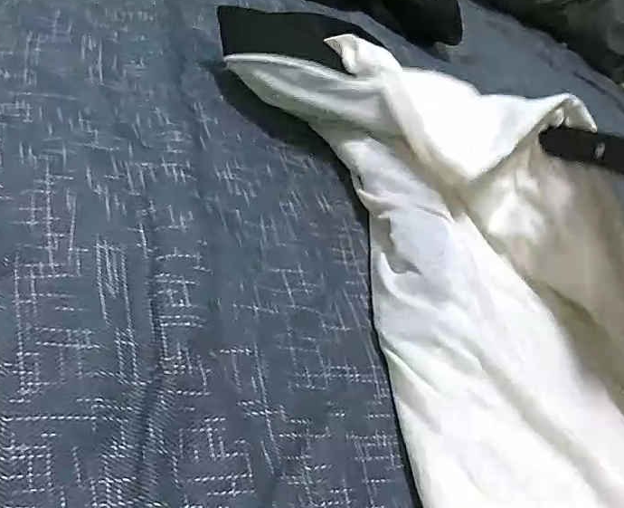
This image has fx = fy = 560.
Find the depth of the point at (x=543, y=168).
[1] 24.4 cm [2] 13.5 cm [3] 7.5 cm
1
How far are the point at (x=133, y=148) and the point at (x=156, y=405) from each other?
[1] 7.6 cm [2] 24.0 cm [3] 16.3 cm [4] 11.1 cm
4
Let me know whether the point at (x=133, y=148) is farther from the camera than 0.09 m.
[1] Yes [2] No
1
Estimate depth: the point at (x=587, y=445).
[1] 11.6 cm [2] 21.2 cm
2
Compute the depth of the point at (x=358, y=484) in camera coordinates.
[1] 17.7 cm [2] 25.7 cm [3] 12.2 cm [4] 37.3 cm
1
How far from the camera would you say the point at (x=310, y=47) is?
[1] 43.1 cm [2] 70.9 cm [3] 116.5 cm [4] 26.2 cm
4
